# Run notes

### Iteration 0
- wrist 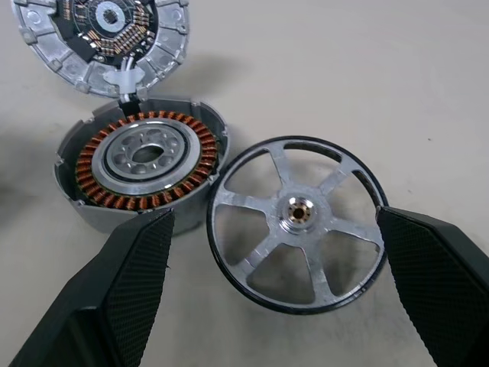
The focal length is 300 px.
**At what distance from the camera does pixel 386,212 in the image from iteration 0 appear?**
Maybe 9.6 centimetres.


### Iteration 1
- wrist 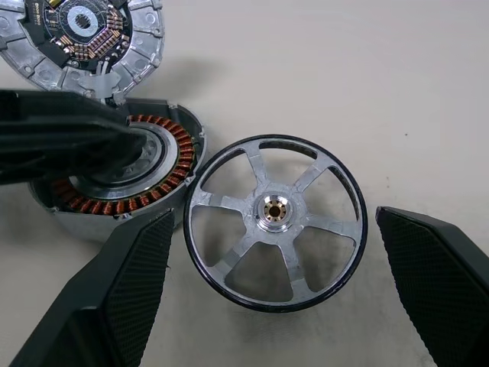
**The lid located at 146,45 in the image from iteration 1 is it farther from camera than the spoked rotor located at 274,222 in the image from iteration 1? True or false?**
true

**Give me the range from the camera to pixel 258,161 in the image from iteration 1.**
It's roughly 14.8 centimetres from the lens.

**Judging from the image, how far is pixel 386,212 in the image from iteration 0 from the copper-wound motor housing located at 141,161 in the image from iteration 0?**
It's about 12.9 centimetres.

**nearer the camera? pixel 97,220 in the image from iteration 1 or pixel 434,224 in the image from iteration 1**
Pixel 434,224 in the image from iteration 1 is nearer.

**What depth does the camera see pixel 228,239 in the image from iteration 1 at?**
It's about 15.7 centimetres away.

